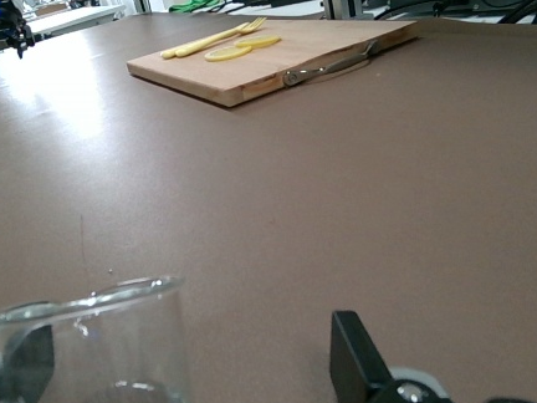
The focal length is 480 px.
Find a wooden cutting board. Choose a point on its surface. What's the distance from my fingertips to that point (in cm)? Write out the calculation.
Where the fingertips would meet: at (194, 320), depth ≈ 16.4 cm
Wooden cutting board: at (312, 44), depth ≈ 52.5 cm
Ahead = object depth - fingertip depth = 52.5 - 16.4 = 36.1 cm
Right of the fingertips ≈ 10.5 cm
Down from the fingertips ≈ -17.0 cm
Total distance = √(ahead² + right² + down²) = √(36.1² + 10.5² + (-17.0)²) = 41.3 cm
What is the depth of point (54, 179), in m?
0.379
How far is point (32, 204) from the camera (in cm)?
34.1
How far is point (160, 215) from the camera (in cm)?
28.0
